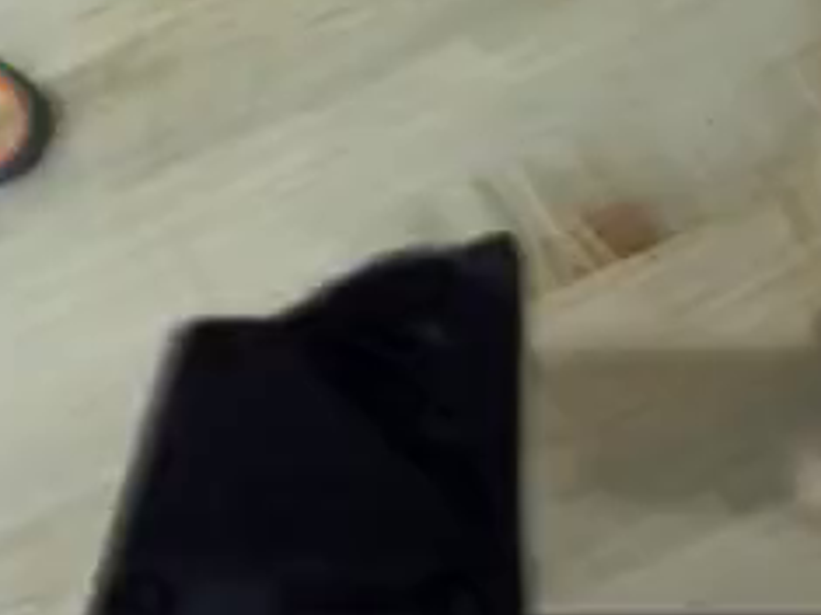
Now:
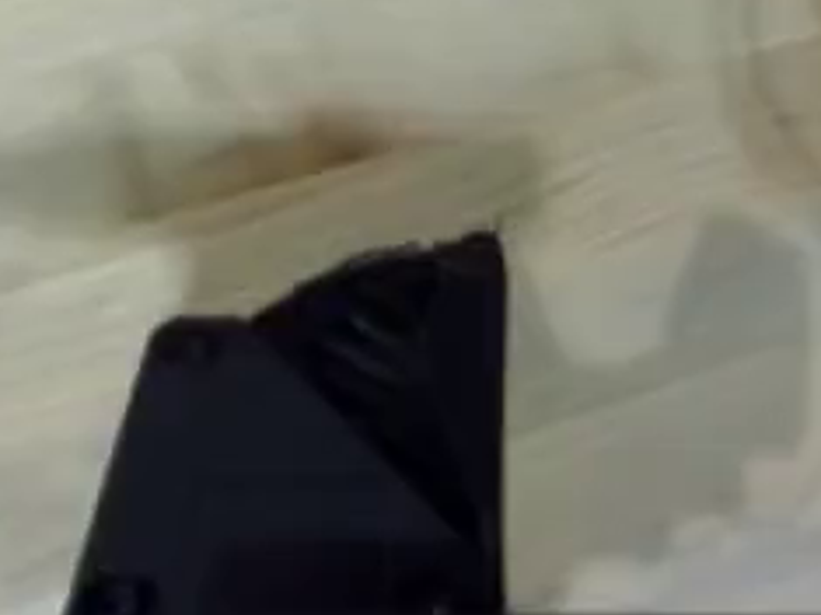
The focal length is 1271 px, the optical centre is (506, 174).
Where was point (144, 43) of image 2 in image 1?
[446, 180]
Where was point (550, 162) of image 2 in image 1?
[816, 226]
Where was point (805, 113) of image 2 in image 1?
out of view
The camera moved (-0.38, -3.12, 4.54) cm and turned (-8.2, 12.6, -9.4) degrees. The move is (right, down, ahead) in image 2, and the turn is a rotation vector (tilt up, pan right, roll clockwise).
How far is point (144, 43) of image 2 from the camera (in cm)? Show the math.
In image 1: (446, 180)
Lens distortion: small
With the camera's turn undone = (446, 180) rotated by (8.2, -12.6, 9.4) degrees = (172, -40)
Disparity in y = -40 − 43 = -83 px
Pixels from centre = -40 − 174 = -214 px
Depth = (focal length × move down − pixels from centre × move ahead) ÷ disparity = (1271 × (-3.12) − (-214) × 4.54) ÷ (-83) = (-3965.52 − (-971.56)) ÷ (-83) = -2993.96 ÷ (-83) = 36.1 cm
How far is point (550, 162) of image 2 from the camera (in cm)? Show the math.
In image 1: (816, 226)
Lens distortion: small
With the camera's turn undone = (816, 226) rotated by (8.2, -12.6, 9.4) degrees = (534, 71)
Disparity in y = 71 − 162 = -91 px
Pixels from centre = 71 − 174 = -103 px
Depth = (focal length × move down − pixels from centre × move ahead) ÷ disparity = (1271 × (-3.12) − (-103) × 4.54) ÷ (-91) = (-3965.52 − (-467.62)) ÷ (-91) = -3497.9 ÷ (-91) = 38.4 cm
